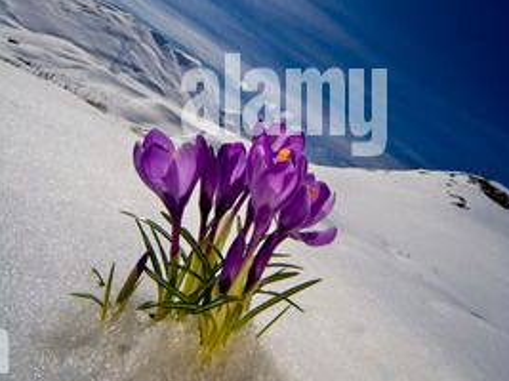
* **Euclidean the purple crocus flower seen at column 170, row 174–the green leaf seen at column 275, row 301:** 8 centimetres
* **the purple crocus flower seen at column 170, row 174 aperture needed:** 3 centimetres
